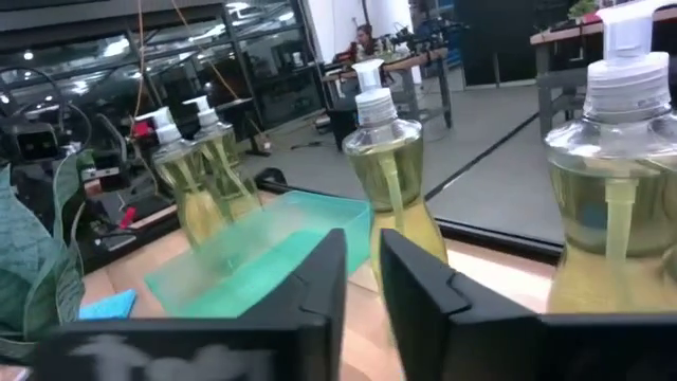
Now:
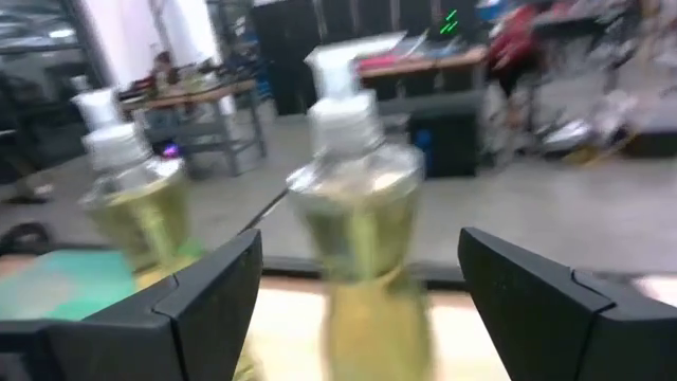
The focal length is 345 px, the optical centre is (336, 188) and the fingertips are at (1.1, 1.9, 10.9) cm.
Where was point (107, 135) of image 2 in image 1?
[371, 97]
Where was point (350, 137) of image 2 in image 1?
[639, 96]
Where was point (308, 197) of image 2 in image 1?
[570, 157]
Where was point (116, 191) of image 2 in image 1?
[371, 143]
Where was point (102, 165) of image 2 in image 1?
[363, 121]
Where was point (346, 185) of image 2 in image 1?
[619, 148]
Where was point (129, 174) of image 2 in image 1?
[382, 130]
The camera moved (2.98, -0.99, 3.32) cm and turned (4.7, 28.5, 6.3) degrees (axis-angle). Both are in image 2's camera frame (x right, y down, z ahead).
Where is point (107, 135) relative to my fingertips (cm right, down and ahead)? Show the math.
In image 1: (371, 97)
Lens distortion: small
With the camera's turn undone = (371, 97) rotated by (-4.7, -28.5, -6.3) degrees = (183, 127)
Parallax in x = 183 - 107 = 76 px
Pixels from centre = 183 - 336 = -153 px
Depth = (focal length * move right - pixels from centre * move ahead) / parallax = (345 * 2.98 - (-153) * 3.32) / 76 = (1028.1 - (-507.96)) / 76 = 1536.06 / 76 = 20.2 cm
Right of the camera = (x - centre x) * depth / focal length = (107 - 336) * 20.2 / 345 = -13.4 cm
Down from the camera = (y - centre y) * depth / focal length = (135 - 188) * 20.2 / 345 = -3.1 cm
From the fingertips = (right, down, depth) - fingertips = (-13.4, -3.1, 20.2) - (1.1, 1.9, 10.9) = (-14.5, -5.0, 9.3) cm
If I closed now, would that point be between the fingertips? no
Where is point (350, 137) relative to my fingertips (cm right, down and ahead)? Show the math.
In image 1: (639, 96)
Lens distortion: small
With the camera's turn undone = (639, 96) rotated by (-4.7, -28.5, -6.3) degrees = (405, 126)
Parallax in x = 405 - 350 = 55 px
Pixels from centre = 405 - 336 = 69 px
Depth = (focal length * move right - pixels from centre * move ahead) / parallax = (345 * 2.98 - 69 * 3.32) / 55 = (1028.1 - 229.08) / 55 = 799.02 / 55 = 14.5 cm
Right of the camera = (x - centre x) * depth / focal length = (350 - 336) * 14.5 / 345 = 0.6 cm
Down from the camera = (y - centre y) * depth / focal length = (137 - 188) * 14.5 / 345 = -2.1 cm
From the fingertips = (right, down, depth) - fingertips = (0.6, -2.1, 14.5) - (1.1, 1.9, 10.9) = (-0.5, -4.0, 3.6) cm
If I closed now, would that point be between the fingertips? no
